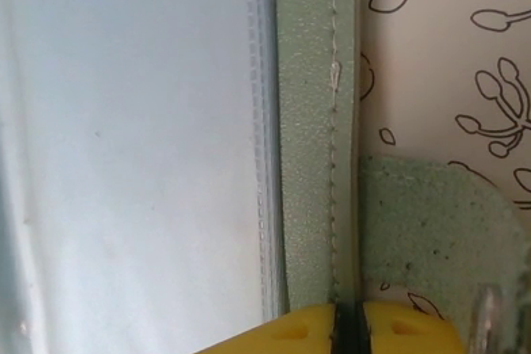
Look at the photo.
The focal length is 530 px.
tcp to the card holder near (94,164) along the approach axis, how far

Looks like 1.9 centimeters.

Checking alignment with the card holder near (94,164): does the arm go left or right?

My answer: left.

